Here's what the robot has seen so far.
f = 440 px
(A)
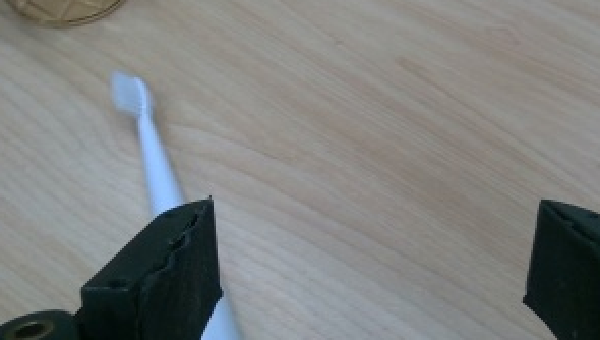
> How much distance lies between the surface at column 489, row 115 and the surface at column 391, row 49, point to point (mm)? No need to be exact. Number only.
66
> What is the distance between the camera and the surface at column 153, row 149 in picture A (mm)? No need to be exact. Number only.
198
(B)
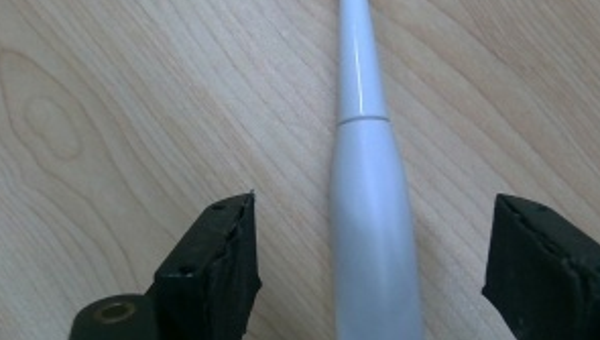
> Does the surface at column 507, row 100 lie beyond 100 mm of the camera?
yes
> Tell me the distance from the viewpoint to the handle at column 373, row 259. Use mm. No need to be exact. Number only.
118
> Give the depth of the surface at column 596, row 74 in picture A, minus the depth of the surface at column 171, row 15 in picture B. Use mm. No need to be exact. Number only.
86
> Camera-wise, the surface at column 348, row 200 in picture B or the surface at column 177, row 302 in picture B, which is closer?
surface at column 177, row 302 in picture B
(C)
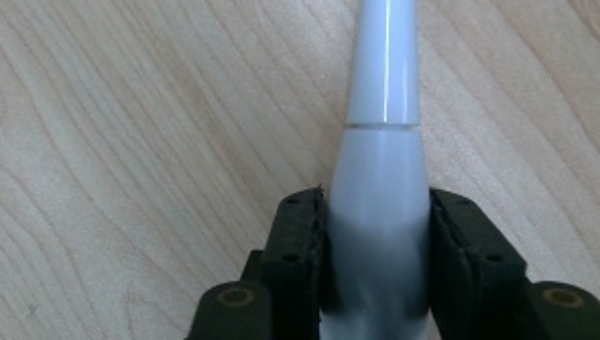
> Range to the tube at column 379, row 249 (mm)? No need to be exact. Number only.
79
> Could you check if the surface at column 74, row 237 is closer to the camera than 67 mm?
no
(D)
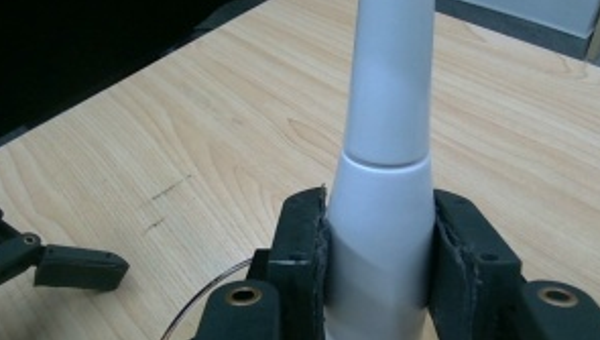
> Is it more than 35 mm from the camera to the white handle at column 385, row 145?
yes
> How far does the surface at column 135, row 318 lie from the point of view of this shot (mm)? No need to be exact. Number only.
236
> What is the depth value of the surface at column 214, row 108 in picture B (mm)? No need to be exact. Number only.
150
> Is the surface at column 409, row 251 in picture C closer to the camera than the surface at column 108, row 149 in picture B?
yes
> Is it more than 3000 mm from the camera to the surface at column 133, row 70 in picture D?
no
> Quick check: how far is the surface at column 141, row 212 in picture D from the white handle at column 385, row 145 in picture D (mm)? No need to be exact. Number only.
236
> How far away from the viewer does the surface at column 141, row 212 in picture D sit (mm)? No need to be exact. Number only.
285
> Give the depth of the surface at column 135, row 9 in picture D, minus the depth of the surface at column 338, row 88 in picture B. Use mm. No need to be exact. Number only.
1249
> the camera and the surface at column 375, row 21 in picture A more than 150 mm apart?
yes
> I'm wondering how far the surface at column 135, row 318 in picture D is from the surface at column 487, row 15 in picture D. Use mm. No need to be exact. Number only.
1406
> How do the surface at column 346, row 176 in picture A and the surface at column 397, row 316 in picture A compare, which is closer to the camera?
surface at column 397, row 316 in picture A
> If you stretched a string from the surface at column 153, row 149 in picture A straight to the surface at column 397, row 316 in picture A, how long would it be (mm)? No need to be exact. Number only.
125
